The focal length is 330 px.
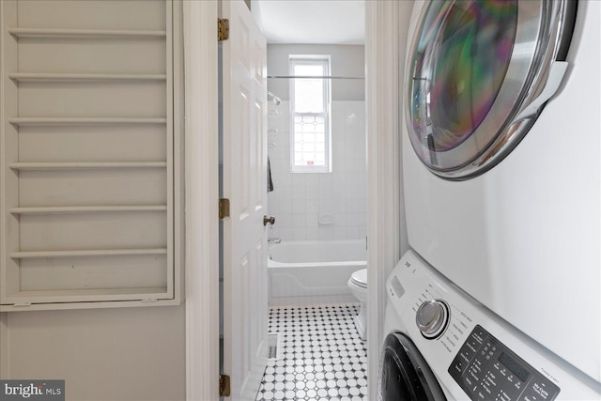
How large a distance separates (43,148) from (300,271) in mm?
2049

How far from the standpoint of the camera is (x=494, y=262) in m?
0.55

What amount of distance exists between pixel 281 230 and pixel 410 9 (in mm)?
2634

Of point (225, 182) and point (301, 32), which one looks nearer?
point (225, 182)

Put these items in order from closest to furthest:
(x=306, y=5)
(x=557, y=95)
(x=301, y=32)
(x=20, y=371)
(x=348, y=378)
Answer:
1. (x=557, y=95)
2. (x=20, y=371)
3. (x=348, y=378)
4. (x=306, y=5)
5. (x=301, y=32)

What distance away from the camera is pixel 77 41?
1163mm

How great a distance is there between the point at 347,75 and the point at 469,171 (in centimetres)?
329

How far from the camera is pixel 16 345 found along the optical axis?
1169 millimetres

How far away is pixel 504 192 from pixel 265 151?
1537 mm

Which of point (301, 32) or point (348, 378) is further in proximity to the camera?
point (301, 32)

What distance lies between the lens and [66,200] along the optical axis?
117 centimetres

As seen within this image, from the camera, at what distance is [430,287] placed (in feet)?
2.48

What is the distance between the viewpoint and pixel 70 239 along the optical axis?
1.17 metres

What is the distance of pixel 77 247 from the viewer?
1.17 metres

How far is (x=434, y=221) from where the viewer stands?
0.78m

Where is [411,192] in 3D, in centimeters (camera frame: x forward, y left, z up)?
(95, -32, 2)

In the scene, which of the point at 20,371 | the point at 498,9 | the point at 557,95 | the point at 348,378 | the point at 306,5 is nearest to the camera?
the point at 557,95

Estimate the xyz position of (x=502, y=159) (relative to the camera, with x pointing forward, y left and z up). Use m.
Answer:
(0.53, -0.33, 0.07)

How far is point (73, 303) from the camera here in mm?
1117

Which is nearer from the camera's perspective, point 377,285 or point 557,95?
point 557,95

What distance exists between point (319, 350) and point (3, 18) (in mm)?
2191

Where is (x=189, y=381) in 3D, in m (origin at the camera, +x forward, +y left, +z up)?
(1.21, 0.41, -0.67)

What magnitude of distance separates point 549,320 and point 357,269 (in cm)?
247
